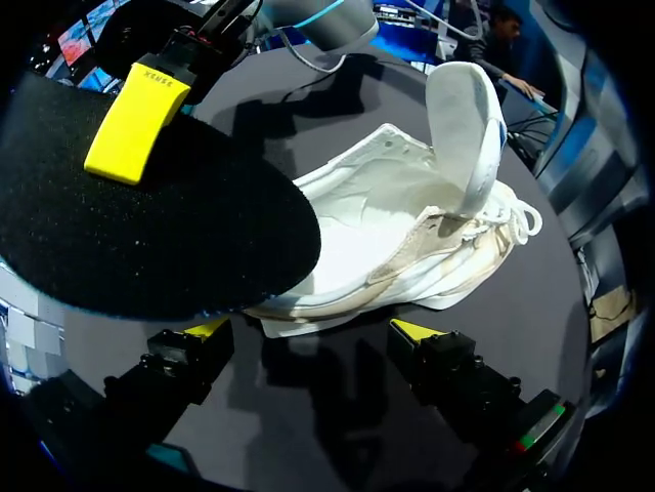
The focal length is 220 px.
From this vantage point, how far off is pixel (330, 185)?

5.2 inches or so.

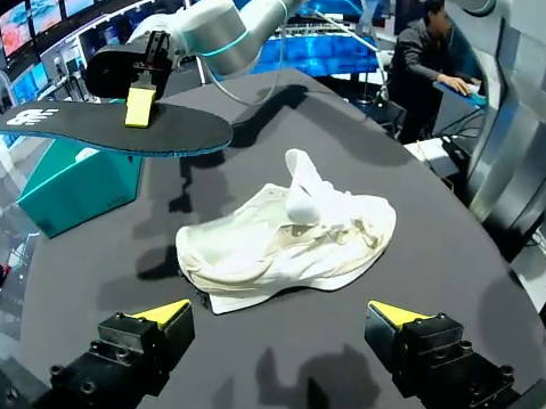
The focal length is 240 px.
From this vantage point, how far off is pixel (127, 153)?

6.3 inches or so.

